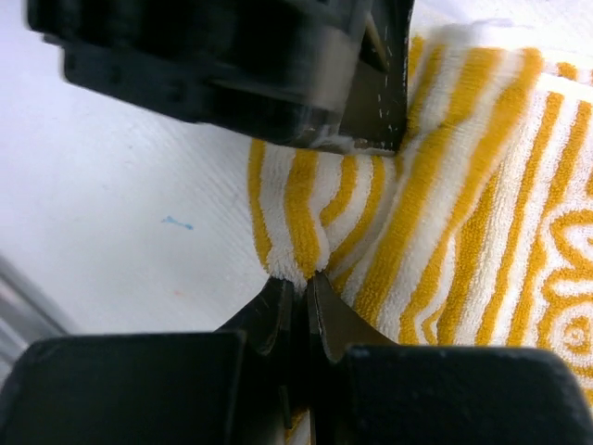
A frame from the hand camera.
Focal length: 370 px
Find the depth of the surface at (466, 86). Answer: The estimated depth of the surface at (466, 86) from the camera is 0.144 m.
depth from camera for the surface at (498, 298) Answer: The estimated depth of the surface at (498, 298) from the camera is 0.161 m.
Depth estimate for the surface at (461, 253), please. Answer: Along the camera's viewing axis, the surface at (461, 253) is 0.159 m out.
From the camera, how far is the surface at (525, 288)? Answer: The camera sees the surface at (525, 288) at a depth of 0.162 m.
